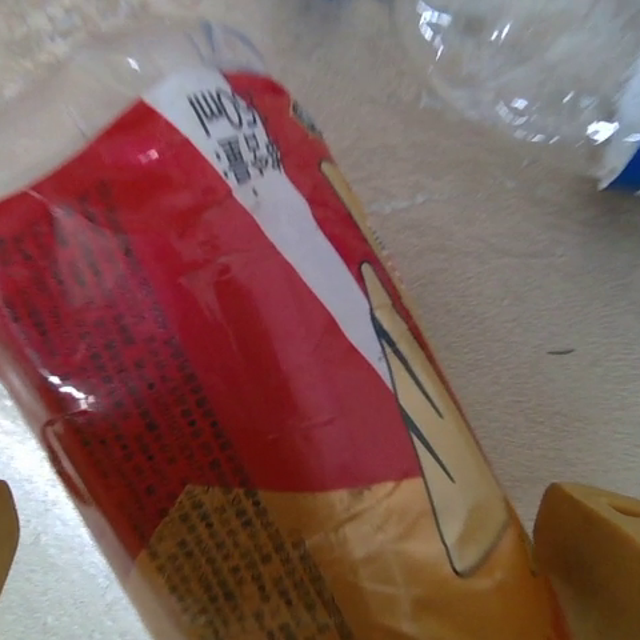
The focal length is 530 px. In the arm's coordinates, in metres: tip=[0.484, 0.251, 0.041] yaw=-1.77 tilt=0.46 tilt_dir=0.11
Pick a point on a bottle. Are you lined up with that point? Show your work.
Bottle: pixel (635, 130)
Spot straight below the gripper: (275, 506)
Error right in the image ≈ 0.053 m
Error up in the image ≈ 0.061 m
Image right, in the arm's axes = (cos(yaw), sin(yaw)) = (cos(-1.77), sin(-1.77)) = (-0.198, -0.980)
Image up, in the arm's axes = (-sin(yaw), cos(yaw)) = (0.980, -0.198)
Move = error right · image right + error up · image up = 0.053 · (-0.198, -0.980) + 0.061 · (0.980, -0.198) = (0.049, -0.064) m
Target = tip + move = (0.484, 0.251) + (0.049, -0.064) = (0.533, 0.187) m
Distance to move = √(0.049² + (-0.064)²) = 0.081 m
Lined up (within 0.02 m)? 0.081 ≥ 0.02, so no
